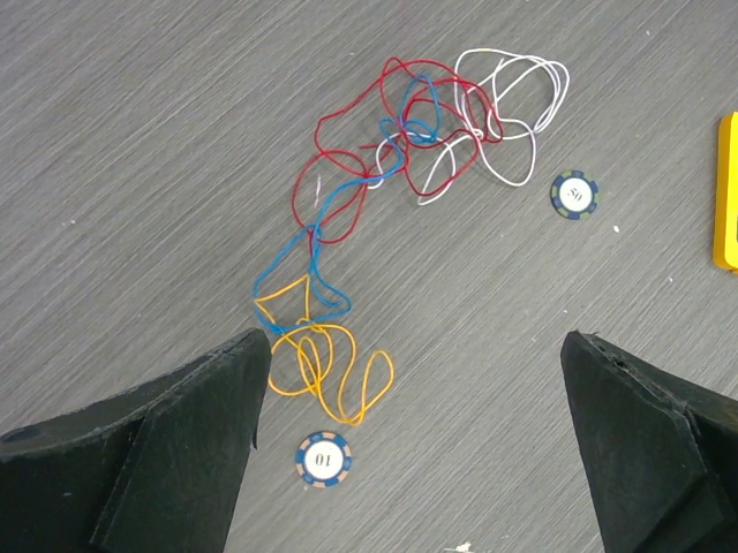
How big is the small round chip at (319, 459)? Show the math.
Physical size ≈ 4.0 cm
Endpoints: (295, 459), (351, 459)
Size in the image = 351 − 295 = 56 px
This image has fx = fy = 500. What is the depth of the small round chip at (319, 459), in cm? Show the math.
Distance from the camera = focal length × physical size / size in the image = 500 × 4.0 / 56 = 35.7 cm
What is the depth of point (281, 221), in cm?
37.6
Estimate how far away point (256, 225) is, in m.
0.374
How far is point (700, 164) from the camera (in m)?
0.422
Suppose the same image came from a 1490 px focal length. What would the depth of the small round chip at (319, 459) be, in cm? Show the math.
Distance from the camera = focal length × physical size / size in the image = 1490 × 4.0 / 56 = 106.4 cm
